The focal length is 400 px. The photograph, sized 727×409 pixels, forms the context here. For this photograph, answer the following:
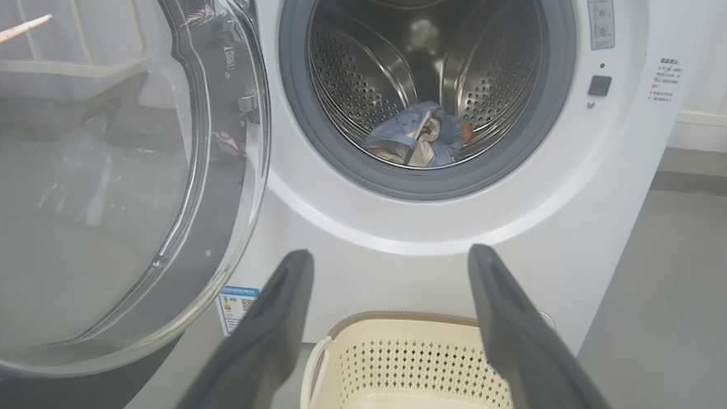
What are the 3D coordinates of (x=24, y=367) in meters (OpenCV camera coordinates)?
(-0.158, 0.076, 0.193)

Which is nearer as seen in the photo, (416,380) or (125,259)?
(125,259)

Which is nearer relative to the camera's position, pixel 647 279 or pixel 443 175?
pixel 443 175

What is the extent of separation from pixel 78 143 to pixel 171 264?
0.12 meters

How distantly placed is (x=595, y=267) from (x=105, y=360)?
561 millimetres

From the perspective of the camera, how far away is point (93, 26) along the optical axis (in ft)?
0.88

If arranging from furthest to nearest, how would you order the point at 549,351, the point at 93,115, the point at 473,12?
the point at 473,12
the point at 93,115
the point at 549,351

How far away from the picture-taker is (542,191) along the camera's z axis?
19.88 inches

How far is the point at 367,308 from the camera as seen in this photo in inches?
24.22

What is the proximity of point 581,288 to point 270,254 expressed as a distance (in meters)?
0.46

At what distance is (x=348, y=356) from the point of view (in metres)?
0.57

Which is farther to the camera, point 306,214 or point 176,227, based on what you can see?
point 306,214

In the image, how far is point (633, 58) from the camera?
16.31 inches

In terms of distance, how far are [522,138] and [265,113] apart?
30.9cm

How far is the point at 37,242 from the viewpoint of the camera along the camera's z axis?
10.13 inches

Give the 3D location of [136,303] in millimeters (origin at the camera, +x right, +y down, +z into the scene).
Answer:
(-173, 77, 320)

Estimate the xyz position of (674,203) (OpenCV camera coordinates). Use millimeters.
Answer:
(993, -3, 1173)

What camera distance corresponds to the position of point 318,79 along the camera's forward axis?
514 millimetres

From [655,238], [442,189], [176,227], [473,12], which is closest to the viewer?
[176,227]

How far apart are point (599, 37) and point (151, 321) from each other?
0.50 meters

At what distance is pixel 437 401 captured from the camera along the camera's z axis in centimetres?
59.8

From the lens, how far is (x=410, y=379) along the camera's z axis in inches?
23.81

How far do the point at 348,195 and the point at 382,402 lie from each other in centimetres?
32.3
